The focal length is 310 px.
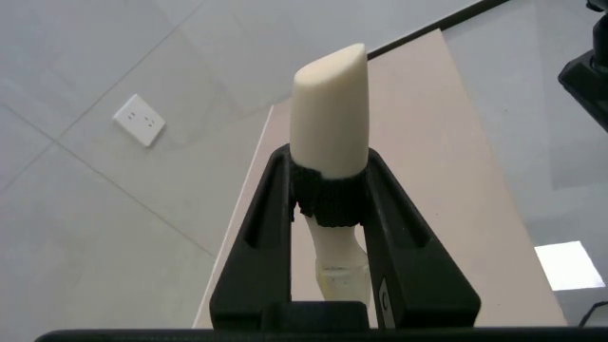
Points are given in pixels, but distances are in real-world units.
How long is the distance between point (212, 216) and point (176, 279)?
0.184 meters

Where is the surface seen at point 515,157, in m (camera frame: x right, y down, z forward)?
(0.897, -0.074, 1.297)

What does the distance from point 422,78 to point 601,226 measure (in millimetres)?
784

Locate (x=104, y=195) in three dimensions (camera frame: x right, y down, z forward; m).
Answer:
(-0.357, 0.037, 0.554)

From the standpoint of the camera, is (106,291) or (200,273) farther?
(200,273)

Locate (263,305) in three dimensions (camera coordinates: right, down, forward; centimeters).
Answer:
(-0.8, 2.7, 6.4)

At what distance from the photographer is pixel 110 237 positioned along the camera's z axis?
540 millimetres

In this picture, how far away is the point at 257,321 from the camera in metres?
0.063

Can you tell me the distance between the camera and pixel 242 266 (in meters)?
0.072

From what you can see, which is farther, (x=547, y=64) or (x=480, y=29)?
(x=480, y=29)

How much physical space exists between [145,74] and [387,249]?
805 mm

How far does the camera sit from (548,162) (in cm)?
121.3

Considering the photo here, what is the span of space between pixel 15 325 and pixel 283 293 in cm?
52.8

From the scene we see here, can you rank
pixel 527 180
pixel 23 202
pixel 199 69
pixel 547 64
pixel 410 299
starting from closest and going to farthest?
pixel 410 299 → pixel 23 202 → pixel 199 69 → pixel 527 180 → pixel 547 64

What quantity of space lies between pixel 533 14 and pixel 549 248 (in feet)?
5.497

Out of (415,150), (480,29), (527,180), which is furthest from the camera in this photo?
(480,29)

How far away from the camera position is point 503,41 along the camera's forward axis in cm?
189.3

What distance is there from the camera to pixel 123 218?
57.1 cm

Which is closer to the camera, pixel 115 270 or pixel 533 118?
pixel 115 270

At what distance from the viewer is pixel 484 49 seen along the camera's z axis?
1.921m

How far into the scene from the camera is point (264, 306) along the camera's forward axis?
63 mm

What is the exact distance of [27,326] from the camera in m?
0.411

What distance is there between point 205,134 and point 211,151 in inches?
1.96
